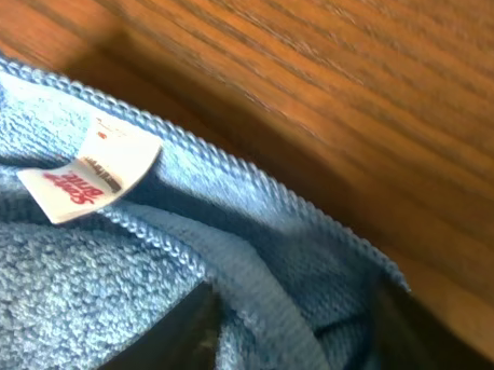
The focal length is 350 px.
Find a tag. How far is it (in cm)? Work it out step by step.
Position in the image: (72, 190)
Edges: (41, 207), (139, 128)
Span in pixels = √((139 - 41)² + (207 - 128)²) = 126 px
True span ≈ 3.2 cm
Distance from the camera = focal length · true span / span in pixels = 350 · 3.2 / 126 = 8.9 cm
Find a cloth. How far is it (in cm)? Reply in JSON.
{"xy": [63, 288], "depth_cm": 8.9}
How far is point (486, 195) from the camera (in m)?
0.10
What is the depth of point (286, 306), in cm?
9.0
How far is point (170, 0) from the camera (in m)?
0.11
